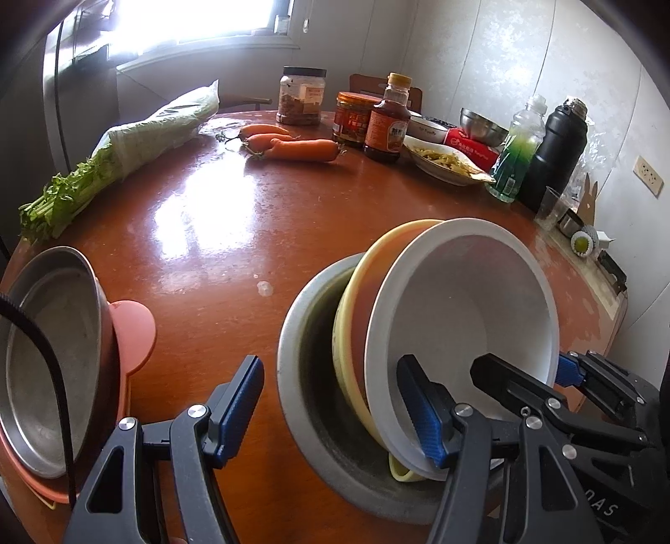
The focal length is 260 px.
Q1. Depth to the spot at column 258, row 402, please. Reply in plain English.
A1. Close to 12.5cm.

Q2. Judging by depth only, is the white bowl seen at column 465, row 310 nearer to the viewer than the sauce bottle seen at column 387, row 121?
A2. yes

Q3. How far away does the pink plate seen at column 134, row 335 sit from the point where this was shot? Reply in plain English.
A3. Depth: 9.9cm.

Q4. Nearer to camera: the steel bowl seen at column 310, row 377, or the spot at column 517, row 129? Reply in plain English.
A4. The steel bowl seen at column 310, row 377, I think.

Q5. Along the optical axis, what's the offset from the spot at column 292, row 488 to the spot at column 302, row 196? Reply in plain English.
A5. 16.2cm more distance.

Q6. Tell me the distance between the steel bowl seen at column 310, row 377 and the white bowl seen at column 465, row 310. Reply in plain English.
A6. That's roughly 8.8cm.

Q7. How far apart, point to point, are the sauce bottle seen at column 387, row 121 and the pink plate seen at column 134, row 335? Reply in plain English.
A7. The distance is about 39.5cm.

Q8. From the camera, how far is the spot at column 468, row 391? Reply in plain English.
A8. About 11.8cm from the camera.

